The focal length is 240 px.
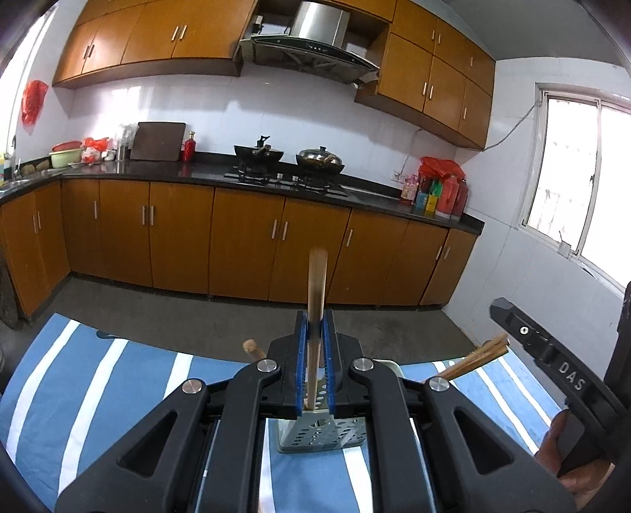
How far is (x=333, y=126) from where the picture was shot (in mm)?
1652

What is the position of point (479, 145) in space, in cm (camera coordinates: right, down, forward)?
(139.7, -93.8, 155.7)

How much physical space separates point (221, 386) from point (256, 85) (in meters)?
1.879

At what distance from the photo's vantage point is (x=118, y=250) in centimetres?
113.5

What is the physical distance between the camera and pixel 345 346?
0.092 meters

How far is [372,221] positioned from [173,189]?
1.140 metres

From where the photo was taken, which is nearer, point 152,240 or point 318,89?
point 152,240

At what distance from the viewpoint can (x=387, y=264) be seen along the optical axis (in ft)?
5.216

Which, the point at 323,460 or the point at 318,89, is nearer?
the point at 323,460

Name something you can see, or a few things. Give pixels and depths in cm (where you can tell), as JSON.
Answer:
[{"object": "pale perforated utensil holder", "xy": [322, 434], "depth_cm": 22.9}, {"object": "wooden utensil handle", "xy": [316, 284]}]

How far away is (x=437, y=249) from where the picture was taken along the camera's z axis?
1630 mm

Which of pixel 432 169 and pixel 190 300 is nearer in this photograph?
pixel 190 300

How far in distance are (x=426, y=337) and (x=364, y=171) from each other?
137.1cm

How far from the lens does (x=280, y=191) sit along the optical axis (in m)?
1.233

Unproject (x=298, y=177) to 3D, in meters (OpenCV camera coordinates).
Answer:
(-0.101, -0.485, 1.447)

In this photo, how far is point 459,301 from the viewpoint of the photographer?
1.818 m

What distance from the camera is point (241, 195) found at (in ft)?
3.919

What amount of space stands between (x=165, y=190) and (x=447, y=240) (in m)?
1.864
